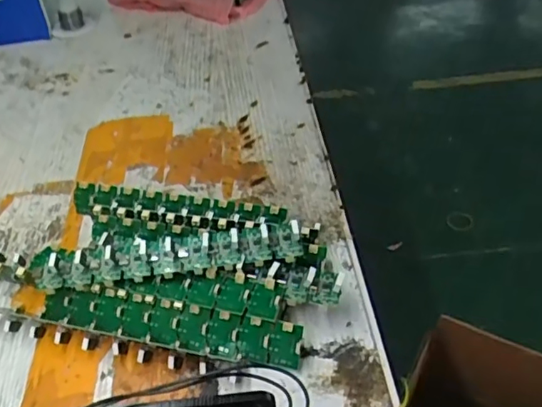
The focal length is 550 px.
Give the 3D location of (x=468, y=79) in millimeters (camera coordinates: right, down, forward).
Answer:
(653, -412, 1903)

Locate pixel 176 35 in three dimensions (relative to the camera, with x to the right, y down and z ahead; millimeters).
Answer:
(-122, -216, 704)

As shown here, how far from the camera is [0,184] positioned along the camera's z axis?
1.722 feet

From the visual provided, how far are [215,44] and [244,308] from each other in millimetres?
414

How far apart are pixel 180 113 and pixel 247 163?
0.111m

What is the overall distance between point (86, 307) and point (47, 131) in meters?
0.265

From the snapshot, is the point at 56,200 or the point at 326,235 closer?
the point at 326,235

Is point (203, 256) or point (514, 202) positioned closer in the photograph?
point (203, 256)

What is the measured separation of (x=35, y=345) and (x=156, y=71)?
0.368 meters

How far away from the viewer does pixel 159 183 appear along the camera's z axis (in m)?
0.513

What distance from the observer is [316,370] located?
371 millimetres

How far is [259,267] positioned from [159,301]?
0.075 m

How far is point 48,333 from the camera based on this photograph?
0.395 metres

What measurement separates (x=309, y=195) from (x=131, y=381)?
0.220 meters

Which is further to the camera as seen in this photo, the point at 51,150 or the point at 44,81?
the point at 44,81

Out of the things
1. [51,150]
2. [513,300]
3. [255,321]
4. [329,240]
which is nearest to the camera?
[255,321]

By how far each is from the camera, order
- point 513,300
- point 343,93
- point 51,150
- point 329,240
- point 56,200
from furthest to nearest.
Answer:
point 343,93
point 513,300
point 51,150
point 56,200
point 329,240

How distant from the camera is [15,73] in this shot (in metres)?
0.676

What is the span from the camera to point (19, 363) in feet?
1.253

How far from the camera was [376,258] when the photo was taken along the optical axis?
1289 mm

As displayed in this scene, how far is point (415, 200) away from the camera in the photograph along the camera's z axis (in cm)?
146.2

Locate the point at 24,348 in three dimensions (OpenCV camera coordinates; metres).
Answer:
(-0.180, 0.106, 0.389)

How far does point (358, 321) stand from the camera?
0.399 metres
